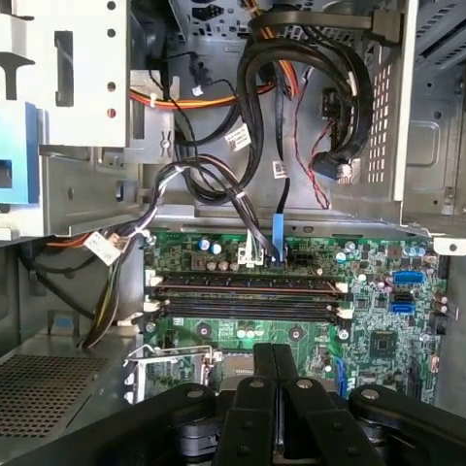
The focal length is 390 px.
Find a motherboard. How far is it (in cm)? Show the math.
Pixel: (357, 306)
Endpoints: (151, 309), (447, 322)
Span in the image = sqrt((447 - 151)^2 + (322 - 309)^2) = 296 px
Actual span ≈ 23.4 cm
Depth = focal length * actual span / span in the image = 390 * 23.4 / 296 = 30.8 cm
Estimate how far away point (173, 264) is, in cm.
30.8
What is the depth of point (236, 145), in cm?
25.5
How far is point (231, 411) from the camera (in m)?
0.096
